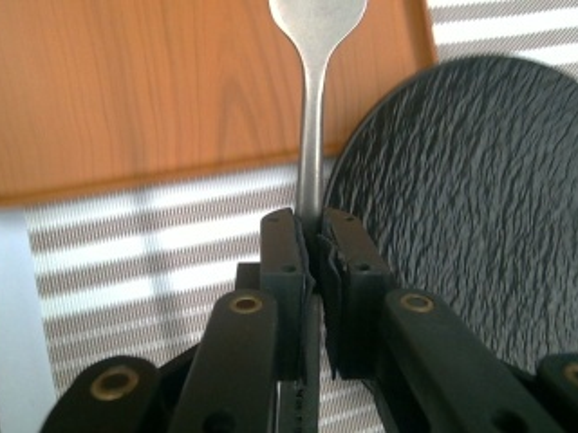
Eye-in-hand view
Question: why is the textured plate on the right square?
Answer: it isn't square, it's round.

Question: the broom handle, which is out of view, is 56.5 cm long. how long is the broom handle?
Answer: 56.5 cm

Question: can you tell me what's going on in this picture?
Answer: a robot gripper is holding a metal utensil over a striped surface, with a wood-look board or tray and a dark textured plate nearby.

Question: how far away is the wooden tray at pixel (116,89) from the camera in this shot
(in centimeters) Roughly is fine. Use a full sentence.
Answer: The estimated depth of the wooden tray at pixel (116,89) from the camera is 20 cm.

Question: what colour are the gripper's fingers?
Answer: the gripper's fingers are black.

